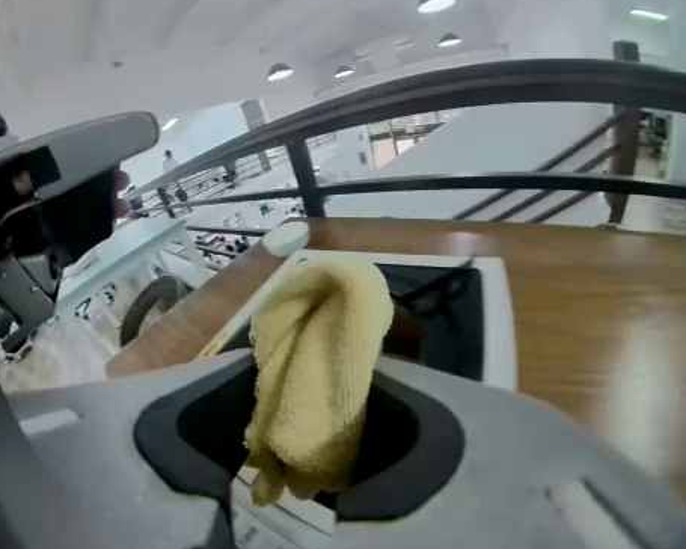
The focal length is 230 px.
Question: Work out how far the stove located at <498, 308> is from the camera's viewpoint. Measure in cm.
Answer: The stove located at <498, 308> sits about 18.5 cm away.

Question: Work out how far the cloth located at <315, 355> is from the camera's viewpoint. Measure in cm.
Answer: The cloth located at <315, 355> sits about 8.4 cm away.

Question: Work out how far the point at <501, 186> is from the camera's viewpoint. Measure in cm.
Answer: The point at <501, 186> sits about 43.4 cm away.

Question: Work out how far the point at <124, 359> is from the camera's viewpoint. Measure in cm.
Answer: The point at <124, 359> sits about 29.9 cm away.

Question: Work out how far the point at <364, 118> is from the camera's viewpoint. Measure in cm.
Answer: The point at <364, 118> sits about 45.1 cm away.

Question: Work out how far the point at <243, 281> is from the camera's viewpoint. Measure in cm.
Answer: The point at <243, 281> sits about 43.6 cm away.

